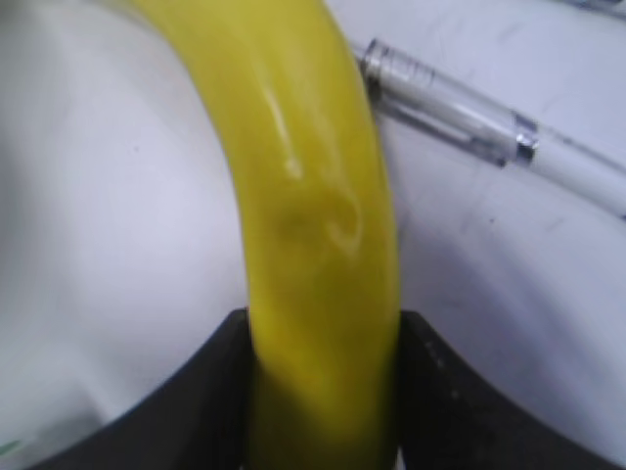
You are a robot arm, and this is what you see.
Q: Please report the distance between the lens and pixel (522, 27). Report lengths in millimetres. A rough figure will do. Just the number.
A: 135
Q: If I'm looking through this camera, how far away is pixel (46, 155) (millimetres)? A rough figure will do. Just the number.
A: 136
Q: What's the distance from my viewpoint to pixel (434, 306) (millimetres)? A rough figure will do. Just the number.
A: 135
